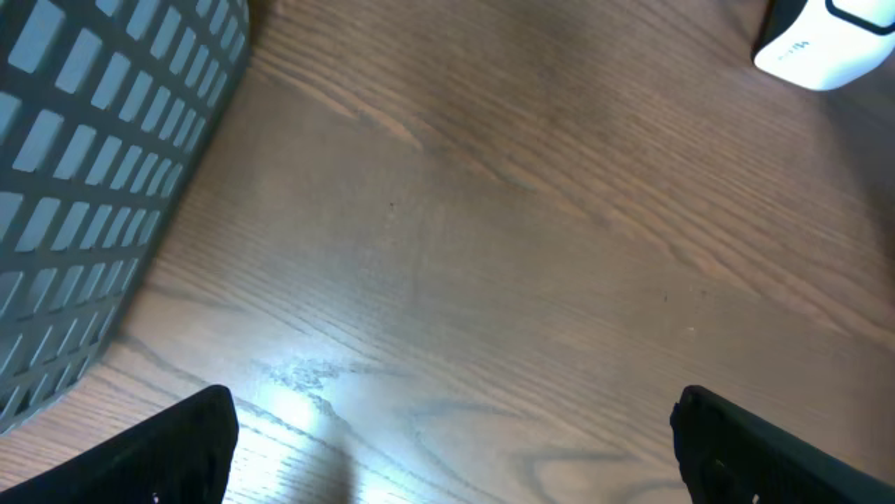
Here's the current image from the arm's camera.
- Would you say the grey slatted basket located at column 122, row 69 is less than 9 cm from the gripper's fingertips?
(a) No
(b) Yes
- (a)
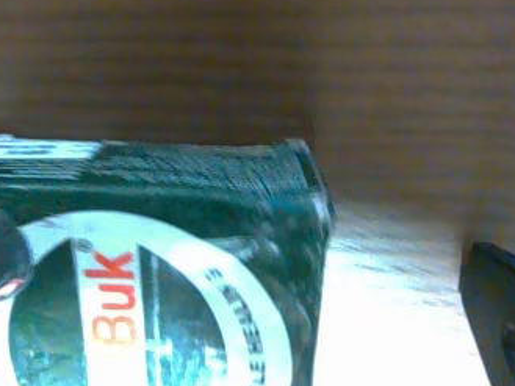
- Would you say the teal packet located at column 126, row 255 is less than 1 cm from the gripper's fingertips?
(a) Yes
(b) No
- (b)
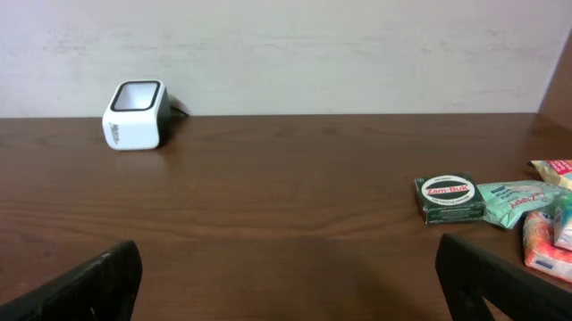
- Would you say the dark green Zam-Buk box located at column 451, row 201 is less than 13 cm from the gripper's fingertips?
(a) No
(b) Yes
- (a)
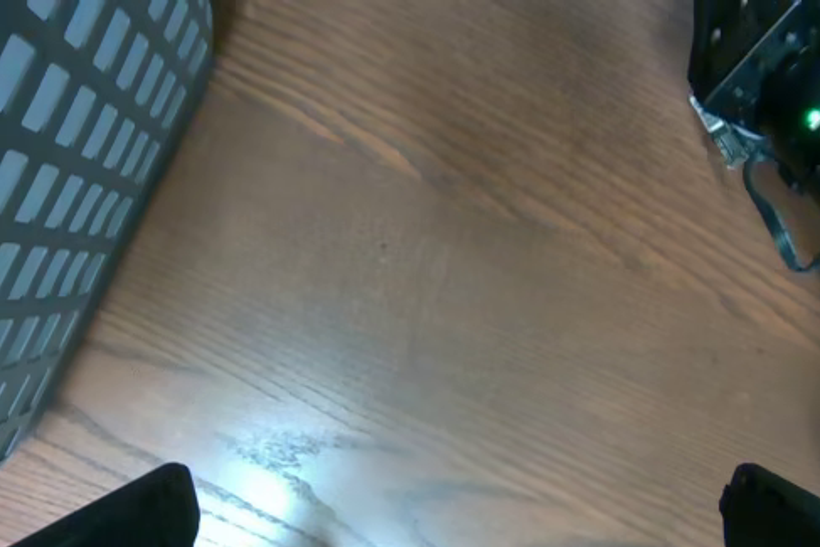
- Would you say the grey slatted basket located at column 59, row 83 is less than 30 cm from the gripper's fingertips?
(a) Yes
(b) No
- (a)
